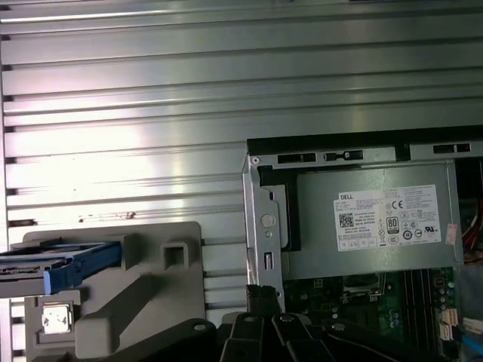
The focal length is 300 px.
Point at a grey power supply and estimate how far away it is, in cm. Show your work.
Location: (362, 225)
Edge pixels: (300, 225), (458, 212)
Apparent span = √((458 - 300)² + (225 - 212)²) = 159 px
True span ≈ 11.8 cm
Depth = focal length × true span / apparent span = 300 × 11.8 / 159 = 22.3 cm
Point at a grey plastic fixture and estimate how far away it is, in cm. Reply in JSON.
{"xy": [152, 295], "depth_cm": 36.0}
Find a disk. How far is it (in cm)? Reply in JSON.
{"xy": [52, 263], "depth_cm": 22.3}
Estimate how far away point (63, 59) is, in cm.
38.1
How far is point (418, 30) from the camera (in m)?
0.385
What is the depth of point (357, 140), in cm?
20.9
